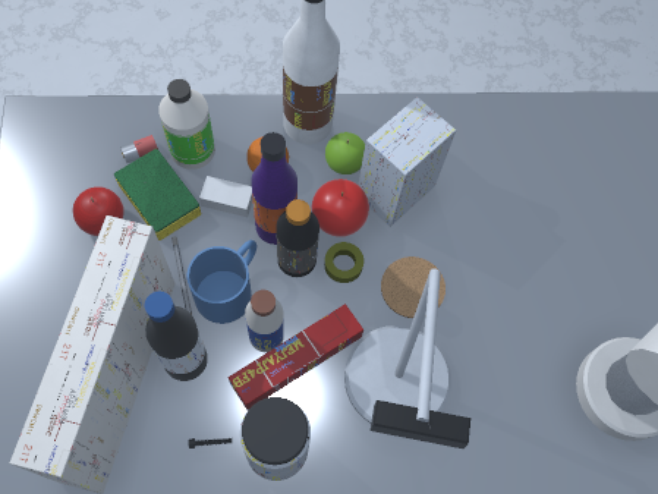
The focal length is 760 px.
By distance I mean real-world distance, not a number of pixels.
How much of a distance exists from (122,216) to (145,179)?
2.52 inches

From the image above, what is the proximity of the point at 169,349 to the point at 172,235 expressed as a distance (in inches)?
10.17

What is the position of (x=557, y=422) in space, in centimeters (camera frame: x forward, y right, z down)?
(102.2, 30.7, 23.6)

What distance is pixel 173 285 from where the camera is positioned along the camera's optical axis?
1.065 m

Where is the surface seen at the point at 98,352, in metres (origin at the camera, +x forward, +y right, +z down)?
(0.833, -0.252, 0.116)

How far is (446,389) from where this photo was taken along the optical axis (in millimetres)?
1014

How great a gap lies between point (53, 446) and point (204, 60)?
5.246 ft

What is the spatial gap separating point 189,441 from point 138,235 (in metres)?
0.281

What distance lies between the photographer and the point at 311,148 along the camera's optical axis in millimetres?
1169

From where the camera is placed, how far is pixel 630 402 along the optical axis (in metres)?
0.966

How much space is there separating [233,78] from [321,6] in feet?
4.259

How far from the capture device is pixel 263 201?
38.76 inches

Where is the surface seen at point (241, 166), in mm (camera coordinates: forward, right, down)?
(1151, -132, -121)

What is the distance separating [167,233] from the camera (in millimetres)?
1093

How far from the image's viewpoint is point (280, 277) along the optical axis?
3.557 feet

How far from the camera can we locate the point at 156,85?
216.6cm

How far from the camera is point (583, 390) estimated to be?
1.012m
